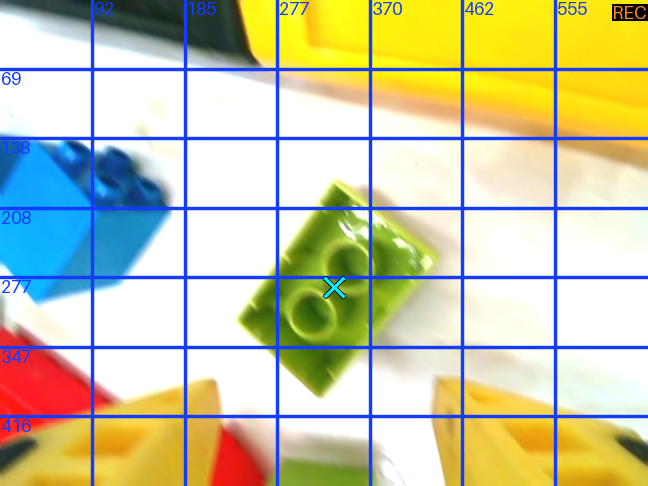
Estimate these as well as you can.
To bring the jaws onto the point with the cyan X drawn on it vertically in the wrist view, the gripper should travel 2 cm up.
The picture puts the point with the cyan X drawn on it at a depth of 10 cm.
